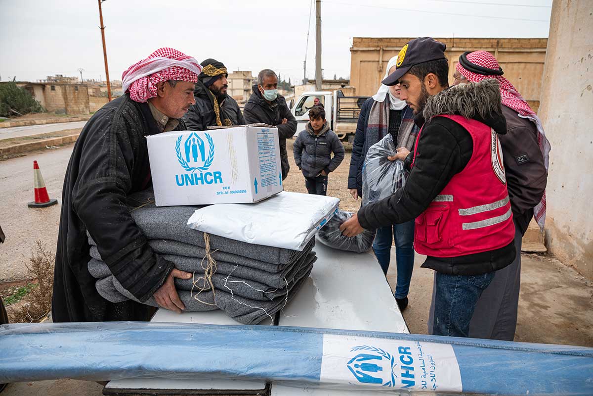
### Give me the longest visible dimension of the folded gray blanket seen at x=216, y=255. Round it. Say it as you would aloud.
seventy centimetres

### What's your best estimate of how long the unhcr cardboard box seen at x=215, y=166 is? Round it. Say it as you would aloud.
forty-four centimetres

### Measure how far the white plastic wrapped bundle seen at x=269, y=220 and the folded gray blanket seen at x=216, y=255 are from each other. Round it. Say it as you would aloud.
twenty-one centimetres

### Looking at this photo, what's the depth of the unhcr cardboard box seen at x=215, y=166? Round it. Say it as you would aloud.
one hundred forty-seven centimetres

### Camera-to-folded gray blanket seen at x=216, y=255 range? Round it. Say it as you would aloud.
one hundred forty-one centimetres

